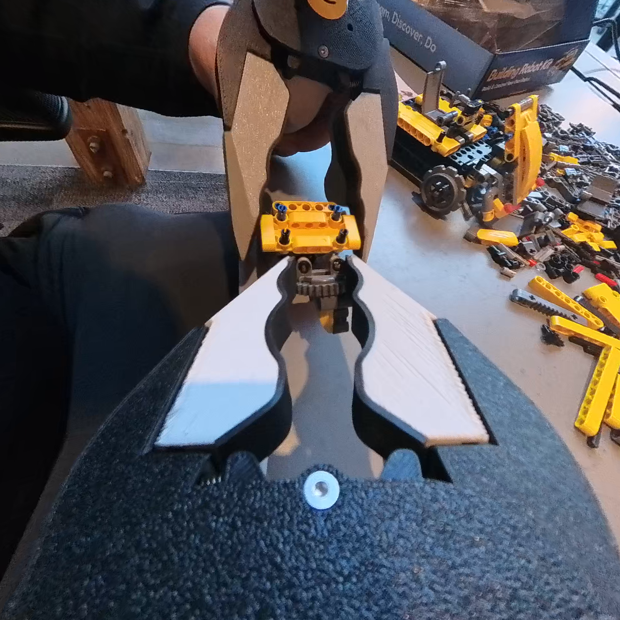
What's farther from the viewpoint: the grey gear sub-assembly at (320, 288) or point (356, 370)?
The grey gear sub-assembly at (320, 288).
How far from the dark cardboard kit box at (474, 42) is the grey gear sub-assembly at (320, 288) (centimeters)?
41.3 cm.
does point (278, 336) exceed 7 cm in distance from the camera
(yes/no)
Yes.
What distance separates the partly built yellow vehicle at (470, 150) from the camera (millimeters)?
269 mm.
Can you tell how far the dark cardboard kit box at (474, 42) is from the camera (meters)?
0.338 m.
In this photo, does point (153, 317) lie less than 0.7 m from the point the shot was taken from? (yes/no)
Yes.
